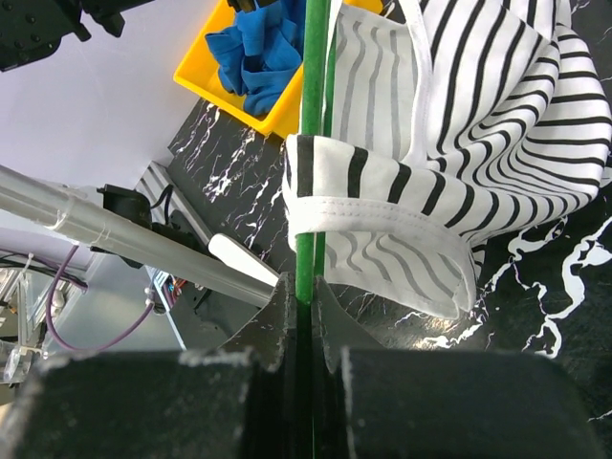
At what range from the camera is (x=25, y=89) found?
61.8cm

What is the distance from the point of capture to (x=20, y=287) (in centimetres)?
106.7

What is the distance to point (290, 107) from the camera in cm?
47.6

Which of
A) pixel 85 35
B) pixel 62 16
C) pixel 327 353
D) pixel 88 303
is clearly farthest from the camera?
pixel 88 303

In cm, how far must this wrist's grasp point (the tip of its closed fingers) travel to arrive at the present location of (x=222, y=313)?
36.3

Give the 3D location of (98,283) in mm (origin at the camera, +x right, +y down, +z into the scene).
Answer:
(-429, 101, 755)

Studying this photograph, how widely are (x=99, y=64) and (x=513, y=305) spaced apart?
2.417ft

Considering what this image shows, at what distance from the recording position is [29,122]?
64.2 cm

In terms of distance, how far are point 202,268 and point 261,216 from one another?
0.222 metres

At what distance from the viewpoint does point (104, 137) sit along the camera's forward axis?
0.719m

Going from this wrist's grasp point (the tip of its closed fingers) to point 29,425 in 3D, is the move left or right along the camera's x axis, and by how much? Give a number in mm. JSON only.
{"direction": "left", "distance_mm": 21}

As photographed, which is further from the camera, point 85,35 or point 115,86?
point 115,86

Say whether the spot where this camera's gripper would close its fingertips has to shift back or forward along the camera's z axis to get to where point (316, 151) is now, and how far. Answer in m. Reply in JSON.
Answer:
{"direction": "back", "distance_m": 0.031}

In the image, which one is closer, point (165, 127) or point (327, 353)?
point (327, 353)

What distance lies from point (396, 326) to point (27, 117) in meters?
0.700

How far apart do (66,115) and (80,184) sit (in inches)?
5.40

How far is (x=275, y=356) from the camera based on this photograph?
0.238 feet

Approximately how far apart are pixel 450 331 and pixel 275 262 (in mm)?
225

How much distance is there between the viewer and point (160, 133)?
77.0 cm

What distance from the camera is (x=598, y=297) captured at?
0.256m

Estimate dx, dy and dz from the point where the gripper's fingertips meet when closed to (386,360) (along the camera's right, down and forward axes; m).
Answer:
(0.009, -0.007, -0.113)

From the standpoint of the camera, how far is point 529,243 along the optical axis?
0.964ft

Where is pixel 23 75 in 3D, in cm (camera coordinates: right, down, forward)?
(-47.0, -26.0, 60.8)

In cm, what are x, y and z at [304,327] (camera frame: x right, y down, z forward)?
(-0.2, 2.8, 11.1)

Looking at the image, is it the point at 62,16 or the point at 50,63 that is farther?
the point at 50,63

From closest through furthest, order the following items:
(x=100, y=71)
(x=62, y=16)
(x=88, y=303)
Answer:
(x=62, y=16)
(x=100, y=71)
(x=88, y=303)

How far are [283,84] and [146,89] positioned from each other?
341mm
